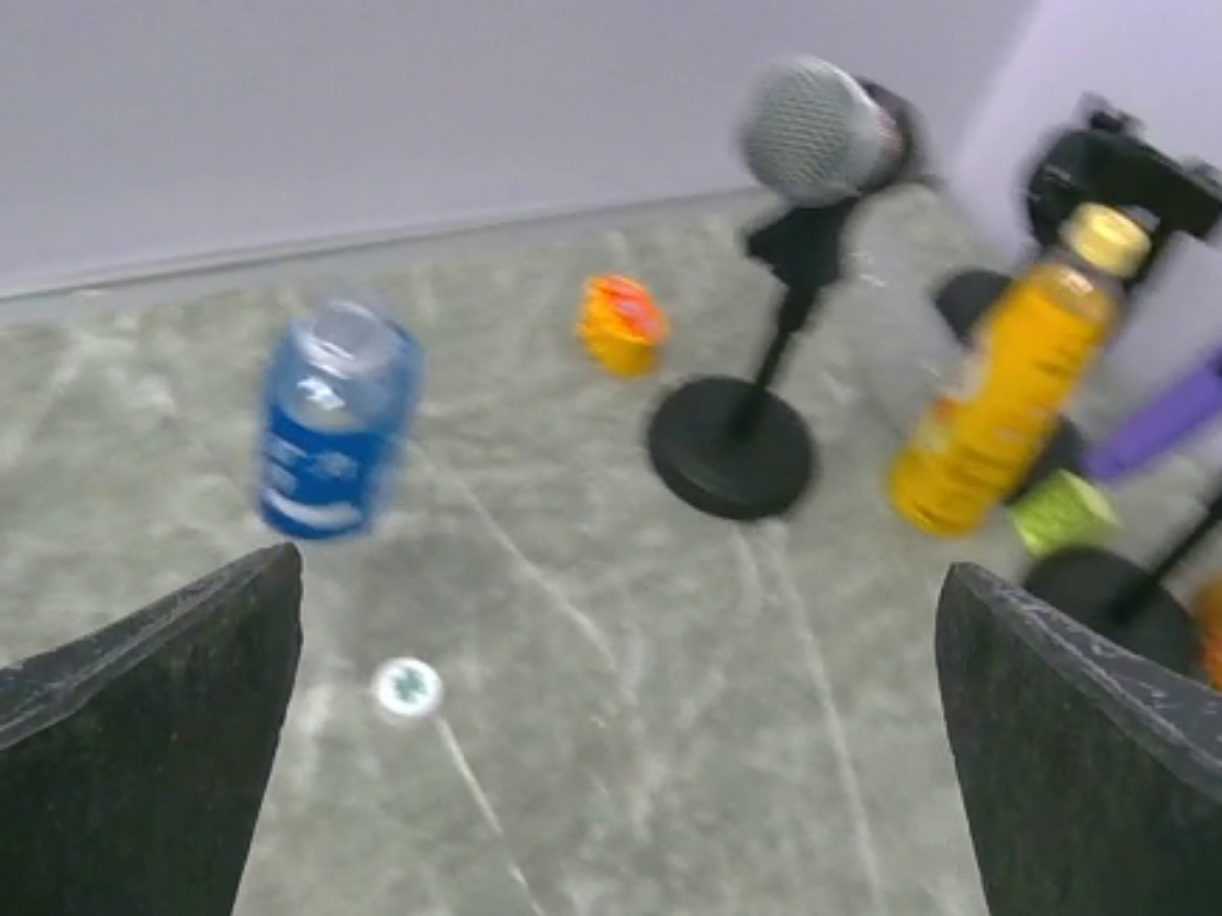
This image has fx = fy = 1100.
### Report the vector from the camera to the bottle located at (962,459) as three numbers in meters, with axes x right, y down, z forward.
(0.172, 0.005, 0.632)

